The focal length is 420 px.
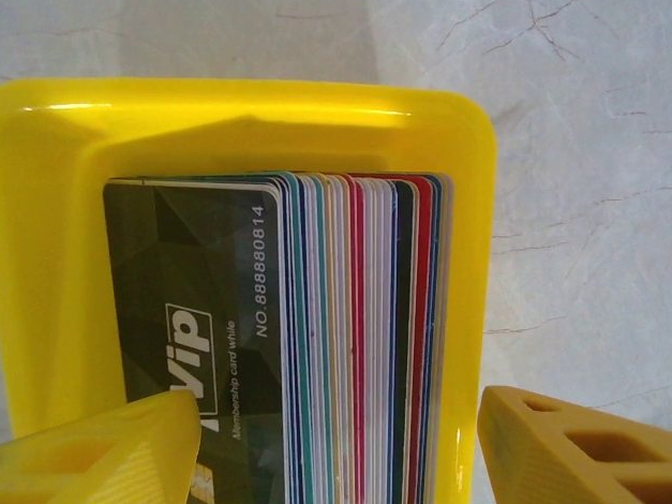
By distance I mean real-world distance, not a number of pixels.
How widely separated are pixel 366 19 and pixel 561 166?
0.234ft

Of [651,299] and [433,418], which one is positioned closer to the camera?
[433,418]

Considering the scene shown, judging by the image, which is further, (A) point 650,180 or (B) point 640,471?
(A) point 650,180

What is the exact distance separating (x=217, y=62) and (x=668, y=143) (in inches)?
5.37

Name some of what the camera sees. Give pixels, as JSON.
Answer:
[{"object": "stacked thin plastic credit cards", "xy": [315, 350]}, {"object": "small bright yellow plastic tray", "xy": [241, 119]}]

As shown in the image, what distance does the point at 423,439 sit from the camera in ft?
0.317

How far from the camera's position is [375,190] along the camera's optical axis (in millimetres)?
81

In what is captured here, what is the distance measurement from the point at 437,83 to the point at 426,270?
2.29 inches

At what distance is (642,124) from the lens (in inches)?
5.05

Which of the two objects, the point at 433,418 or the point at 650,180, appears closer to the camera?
the point at 433,418

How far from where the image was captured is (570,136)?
0.125 meters

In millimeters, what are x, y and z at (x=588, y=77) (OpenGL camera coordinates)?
(74, 51, -122)

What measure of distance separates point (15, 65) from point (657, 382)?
0.714 ft

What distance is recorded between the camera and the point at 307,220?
7.7 cm

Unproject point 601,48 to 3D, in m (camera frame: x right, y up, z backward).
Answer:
(0.077, 0.059, -0.121)

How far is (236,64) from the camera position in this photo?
10.7 cm

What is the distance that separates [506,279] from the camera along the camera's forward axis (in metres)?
0.132

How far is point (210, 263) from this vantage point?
0.269 feet
